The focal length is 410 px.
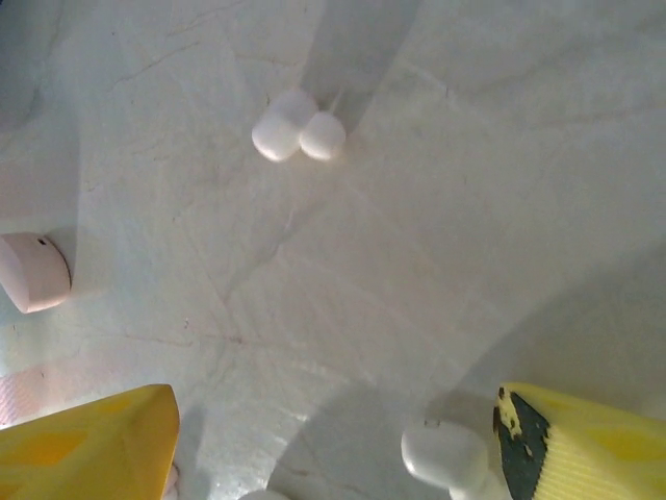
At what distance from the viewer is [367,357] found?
4.82 inches

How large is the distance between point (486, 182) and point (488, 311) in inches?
1.20

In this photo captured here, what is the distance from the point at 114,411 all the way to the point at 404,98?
0.094 metres

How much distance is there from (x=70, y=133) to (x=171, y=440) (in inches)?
7.71

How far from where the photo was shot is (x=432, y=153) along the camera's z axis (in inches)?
3.90

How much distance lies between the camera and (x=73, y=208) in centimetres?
23.4

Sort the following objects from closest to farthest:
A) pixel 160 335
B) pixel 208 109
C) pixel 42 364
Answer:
pixel 208 109
pixel 160 335
pixel 42 364

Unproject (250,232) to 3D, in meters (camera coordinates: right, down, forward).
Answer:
(-0.027, -0.007, 0.144)

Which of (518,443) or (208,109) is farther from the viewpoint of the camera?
(208,109)

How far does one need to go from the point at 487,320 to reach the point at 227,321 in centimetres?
10.1

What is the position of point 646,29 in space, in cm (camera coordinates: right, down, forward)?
(5.6, -3.9, 7.2)

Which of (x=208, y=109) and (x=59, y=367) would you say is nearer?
(x=208, y=109)

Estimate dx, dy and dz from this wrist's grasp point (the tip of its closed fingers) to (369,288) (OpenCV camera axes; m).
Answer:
(0.010, -0.025, 0.024)

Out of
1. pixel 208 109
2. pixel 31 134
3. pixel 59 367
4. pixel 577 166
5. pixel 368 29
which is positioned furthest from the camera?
pixel 59 367

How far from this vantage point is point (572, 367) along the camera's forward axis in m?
0.088

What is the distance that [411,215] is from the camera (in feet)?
0.346

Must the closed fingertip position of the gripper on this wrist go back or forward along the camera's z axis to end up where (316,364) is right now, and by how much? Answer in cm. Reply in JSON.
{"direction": "forward", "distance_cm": 4.3}

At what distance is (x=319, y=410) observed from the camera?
0.139m

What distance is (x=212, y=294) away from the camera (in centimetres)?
16.5

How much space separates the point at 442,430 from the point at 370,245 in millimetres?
52

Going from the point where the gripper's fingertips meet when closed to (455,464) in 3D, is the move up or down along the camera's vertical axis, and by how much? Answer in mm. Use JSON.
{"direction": "down", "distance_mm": 17}

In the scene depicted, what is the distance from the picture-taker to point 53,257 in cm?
24.8

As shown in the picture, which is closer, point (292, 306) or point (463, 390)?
point (463, 390)

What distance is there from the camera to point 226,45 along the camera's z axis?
5.33 inches

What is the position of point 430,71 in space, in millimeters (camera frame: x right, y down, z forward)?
(24, -42, 96)

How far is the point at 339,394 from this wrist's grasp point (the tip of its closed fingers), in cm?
4.1

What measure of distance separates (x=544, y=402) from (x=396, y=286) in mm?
45
